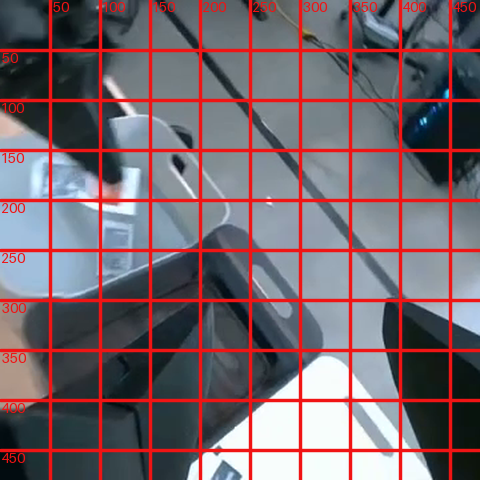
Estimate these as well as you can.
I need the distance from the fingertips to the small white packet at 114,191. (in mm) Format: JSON {"estimate_mm": 209}
